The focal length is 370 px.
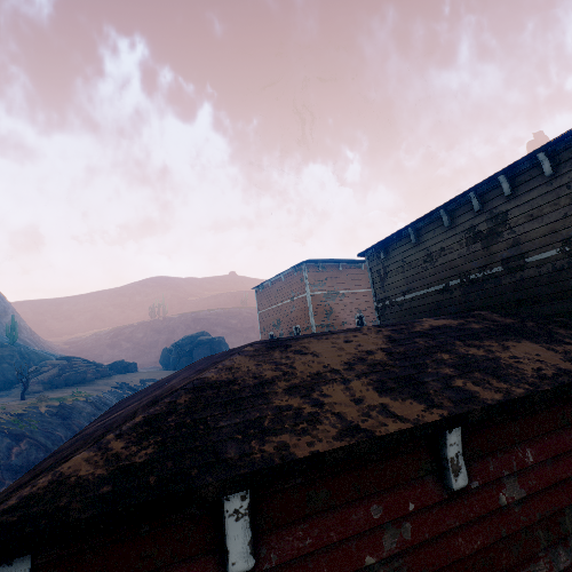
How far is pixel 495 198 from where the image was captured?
8429 mm

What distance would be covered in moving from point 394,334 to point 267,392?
2314mm

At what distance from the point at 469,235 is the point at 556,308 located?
9.09 ft

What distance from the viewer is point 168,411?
313cm

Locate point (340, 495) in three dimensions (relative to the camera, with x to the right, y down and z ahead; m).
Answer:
(0.41, 1.52, 2.76)

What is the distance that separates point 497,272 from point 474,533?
23.1ft

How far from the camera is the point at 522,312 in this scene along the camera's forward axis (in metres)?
8.08

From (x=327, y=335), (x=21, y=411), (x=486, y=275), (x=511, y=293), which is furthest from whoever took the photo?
(x=21, y=411)

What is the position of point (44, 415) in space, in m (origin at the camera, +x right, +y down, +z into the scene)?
(-18.32, 9.78, 30.07)

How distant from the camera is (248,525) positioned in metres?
2.43

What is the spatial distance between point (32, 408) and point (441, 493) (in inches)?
1394

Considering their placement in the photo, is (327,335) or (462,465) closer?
(462,465)

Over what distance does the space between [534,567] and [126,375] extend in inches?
2025

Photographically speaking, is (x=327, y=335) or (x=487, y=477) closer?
(x=487, y=477)

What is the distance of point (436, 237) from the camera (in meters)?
10.4

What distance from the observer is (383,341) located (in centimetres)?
471

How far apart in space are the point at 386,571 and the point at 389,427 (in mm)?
1006

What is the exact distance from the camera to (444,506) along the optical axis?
301cm

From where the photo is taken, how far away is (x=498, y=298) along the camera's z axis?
865 centimetres

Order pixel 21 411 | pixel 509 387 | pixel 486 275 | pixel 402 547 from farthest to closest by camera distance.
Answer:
1. pixel 21 411
2. pixel 486 275
3. pixel 509 387
4. pixel 402 547

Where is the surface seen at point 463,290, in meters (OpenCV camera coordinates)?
(4.84, 0.09, 9.63)

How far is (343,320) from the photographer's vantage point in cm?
2512

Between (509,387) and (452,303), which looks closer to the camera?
(509,387)
